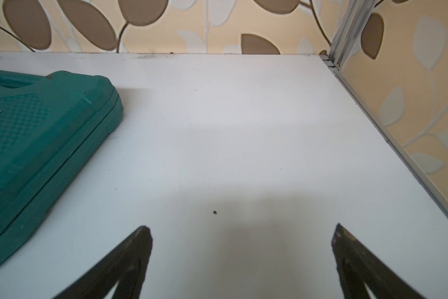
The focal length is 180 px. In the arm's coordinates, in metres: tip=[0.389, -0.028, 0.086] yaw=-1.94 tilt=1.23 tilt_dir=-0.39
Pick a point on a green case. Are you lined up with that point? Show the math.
Green case: pixel (50, 117)
Spot straight below the gripper: (237, 268)
Gap right in the image ≈ -0.183 m
Gap up in the image ≈ 0.097 m
Image right, in the arm's axes = (cos(yaw), sin(yaw)) = (cos(-1.94), sin(-1.94)) = (-0.361, -0.933)
Image up, in the arm's axes = (-sin(yaw), cos(yaw)) = (0.933, -0.361)
Move = gap right × image right + gap up × image up = -0.183 × (-0.361, -0.933) + 0.097 × (0.933, -0.361) = (0.157, 0.136) m
Goal = tip + move = (0.389, -0.028) + (0.157, 0.136) = (0.546, 0.108) m
Distance to move = √(0.157² + 0.136²) = 0.208 m
Lined up (within 0.02 m)? 0.208 ≥ 0.02, so no
